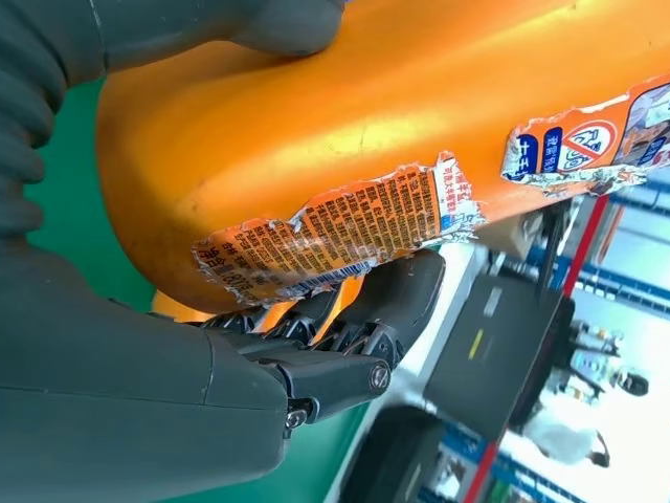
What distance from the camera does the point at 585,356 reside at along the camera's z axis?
3419 mm

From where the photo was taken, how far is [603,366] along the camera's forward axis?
336.8 centimetres

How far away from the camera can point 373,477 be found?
80.7 cm

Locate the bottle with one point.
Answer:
(376, 93)

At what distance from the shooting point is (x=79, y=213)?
29.6 centimetres

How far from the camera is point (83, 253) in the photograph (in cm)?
30.6

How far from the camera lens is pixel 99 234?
1.015 feet
